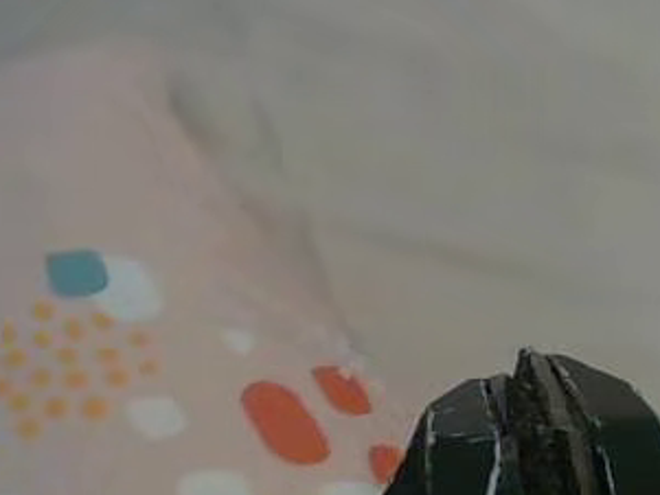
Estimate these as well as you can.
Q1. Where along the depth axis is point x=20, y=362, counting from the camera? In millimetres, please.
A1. It's about 290 millimetres away.

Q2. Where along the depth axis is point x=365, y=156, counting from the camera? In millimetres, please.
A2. It's about 500 millimetres away.

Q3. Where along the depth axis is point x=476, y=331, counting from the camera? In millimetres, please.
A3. It's about 418 millimetres away.

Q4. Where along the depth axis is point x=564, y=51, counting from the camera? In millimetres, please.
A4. It's about 512 millimetres away.

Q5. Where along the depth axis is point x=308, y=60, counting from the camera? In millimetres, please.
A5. It's about 559 millimetres away.

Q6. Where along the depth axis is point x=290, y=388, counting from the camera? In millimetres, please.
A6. It's about 295 millimetres away.

